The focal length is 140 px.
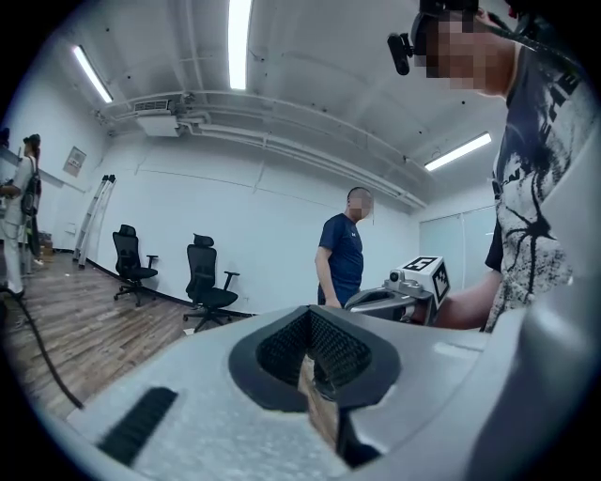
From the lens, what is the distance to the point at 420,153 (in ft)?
7.291

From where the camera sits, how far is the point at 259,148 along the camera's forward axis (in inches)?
93.30

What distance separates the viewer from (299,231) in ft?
7.916

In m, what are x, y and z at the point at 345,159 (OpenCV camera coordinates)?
(0.783, -1.550, 2.544)

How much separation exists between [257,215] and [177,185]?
1.568 metres

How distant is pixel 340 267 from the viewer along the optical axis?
37.29 inches

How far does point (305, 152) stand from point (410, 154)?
88.36 inches

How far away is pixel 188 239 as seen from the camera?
1883mm

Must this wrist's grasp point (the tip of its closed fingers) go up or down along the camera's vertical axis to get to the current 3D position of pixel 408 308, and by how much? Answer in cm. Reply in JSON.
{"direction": "down", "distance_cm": 4.5}

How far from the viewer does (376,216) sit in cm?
293.9

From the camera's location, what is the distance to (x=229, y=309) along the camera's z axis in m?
1.942

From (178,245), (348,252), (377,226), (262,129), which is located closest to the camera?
(348,252)

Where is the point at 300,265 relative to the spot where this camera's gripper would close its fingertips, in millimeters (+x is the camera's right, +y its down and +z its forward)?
(-81, 414, 2242)

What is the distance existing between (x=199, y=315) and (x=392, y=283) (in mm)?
2170

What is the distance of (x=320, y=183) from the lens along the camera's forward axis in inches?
104.26

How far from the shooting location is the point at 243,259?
6.899 feet

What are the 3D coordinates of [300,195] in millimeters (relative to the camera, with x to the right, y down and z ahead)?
(-96, -754, 2497)

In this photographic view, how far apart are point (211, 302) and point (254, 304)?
823 millimetres

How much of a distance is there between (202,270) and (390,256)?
3514 mm

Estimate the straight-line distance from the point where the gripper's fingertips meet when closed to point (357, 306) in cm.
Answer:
10.8

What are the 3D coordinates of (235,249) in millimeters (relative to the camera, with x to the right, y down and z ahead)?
(-1095, 185, 2082)

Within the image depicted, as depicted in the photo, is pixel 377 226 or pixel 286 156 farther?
pixel 377 226

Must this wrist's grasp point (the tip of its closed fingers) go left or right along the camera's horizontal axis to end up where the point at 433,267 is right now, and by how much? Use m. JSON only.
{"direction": "right", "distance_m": 0.185}

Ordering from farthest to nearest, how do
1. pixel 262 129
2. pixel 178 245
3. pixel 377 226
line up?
1. pixel 377 226
2. pixel 262 129
3. pixel 178 245

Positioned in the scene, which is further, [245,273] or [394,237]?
[394,237]

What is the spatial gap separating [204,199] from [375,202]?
339.4cm

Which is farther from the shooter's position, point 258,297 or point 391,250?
point 391,250
